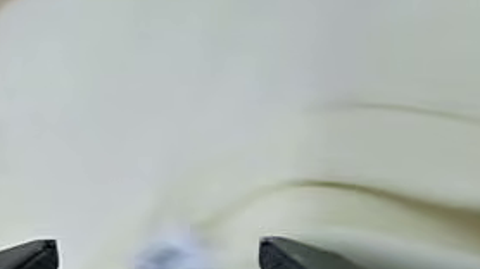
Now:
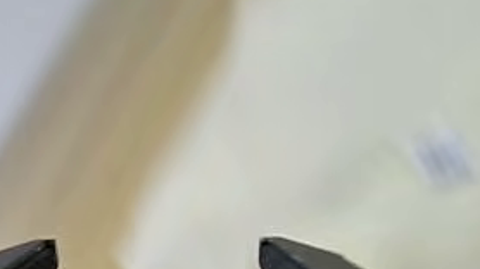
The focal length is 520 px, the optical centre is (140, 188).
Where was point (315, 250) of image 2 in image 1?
on the gripper
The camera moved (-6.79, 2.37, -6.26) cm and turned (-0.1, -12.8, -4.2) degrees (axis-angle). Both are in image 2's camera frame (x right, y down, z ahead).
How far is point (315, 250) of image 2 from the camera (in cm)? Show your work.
In image 1: it moves with the camera, so can't triangulate
Estimated depth ≈ 8.8 cm
